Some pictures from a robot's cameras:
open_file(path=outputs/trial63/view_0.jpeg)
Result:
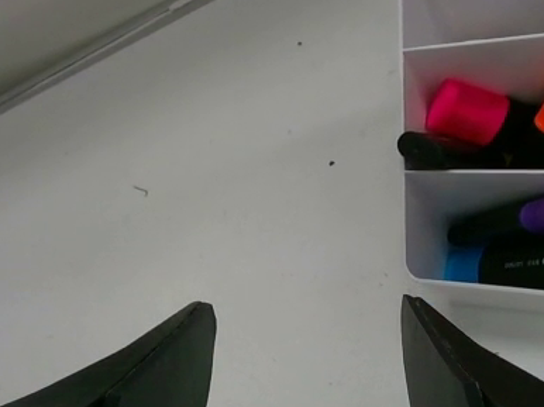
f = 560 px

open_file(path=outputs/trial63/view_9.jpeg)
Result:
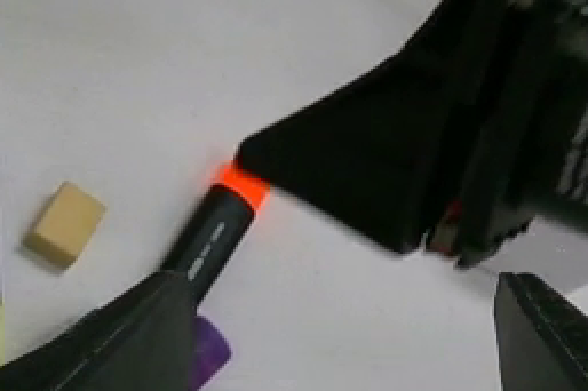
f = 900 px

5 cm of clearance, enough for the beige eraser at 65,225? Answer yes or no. yes
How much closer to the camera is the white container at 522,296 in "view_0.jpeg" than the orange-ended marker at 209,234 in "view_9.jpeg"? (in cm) 17.5 cm
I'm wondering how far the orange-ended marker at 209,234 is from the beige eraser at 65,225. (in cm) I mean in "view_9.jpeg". 7.0 cm
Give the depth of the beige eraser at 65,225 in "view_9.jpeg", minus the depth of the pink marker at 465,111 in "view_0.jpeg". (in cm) 11.7 cm
